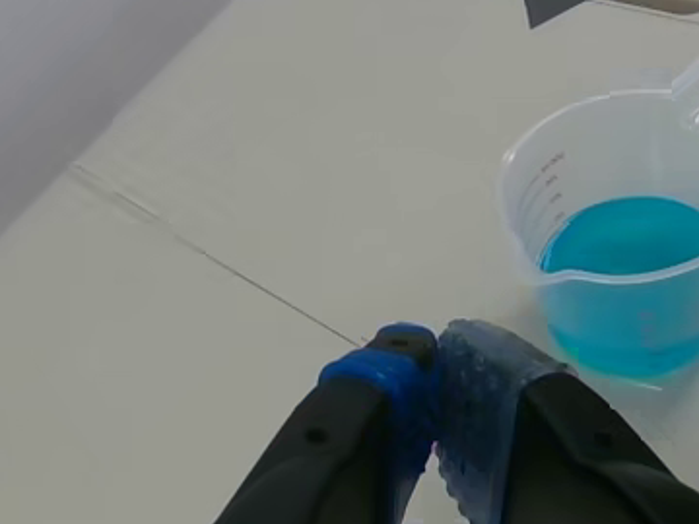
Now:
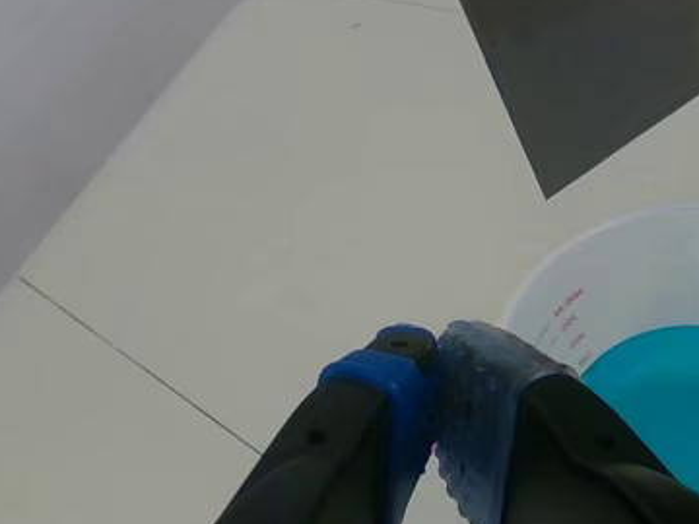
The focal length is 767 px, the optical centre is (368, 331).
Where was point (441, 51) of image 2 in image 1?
[451, 4]
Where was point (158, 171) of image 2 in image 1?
[199, 92]
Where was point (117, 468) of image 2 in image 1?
[164, 321]
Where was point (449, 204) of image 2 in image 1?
[454, 122]
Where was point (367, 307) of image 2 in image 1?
[384, 197]
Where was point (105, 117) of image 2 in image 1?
[137, 56]
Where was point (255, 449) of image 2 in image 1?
[286, 303]
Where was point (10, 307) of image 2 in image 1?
[61, 199]
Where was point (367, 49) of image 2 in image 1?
[388, 0]
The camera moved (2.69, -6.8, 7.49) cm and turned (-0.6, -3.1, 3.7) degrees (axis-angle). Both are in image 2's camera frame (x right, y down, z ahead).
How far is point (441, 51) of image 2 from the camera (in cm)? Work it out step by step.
Same point in image 1: (451, 4)
Lens distortion: small
With the camera's turn undone = (451, 4) rotated by (0.6, 3.1, -3.7) degrees = (472, -14)
Disparity in y = -14 − 51 = -65 px
Pixels from centre = -14 − 331 = -345 px
Depth = (focal length × move down − pixels from centre × move ahead) / disparity = (767 × (-6.8) − (-345) × 7.49) / (-65) = (-5215.6 − (-2584.05)) / (-65) = -2631.55 / (-65) = 40.5 cm
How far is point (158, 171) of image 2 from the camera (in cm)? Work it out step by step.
Same point in image 1: (199, 92)
Lens distortion: small
With the camera's turn undone = (199, 92) rotated by (0.6, 3.1, -3.7) degrees = (226, 96)
Disparity in y = 96 − 171 = -75 px
Pixels from centre = 96 − 331 = -235 px
Depth = (focal length × move down − pixels from centre × move ahead) / disparity = (767 × (-6.8) − (-235) × 7.49) / (-75) = (-5215.6 − (-1760.15)) / (-75) = -3455.45 / (-75) = 46.1 cm
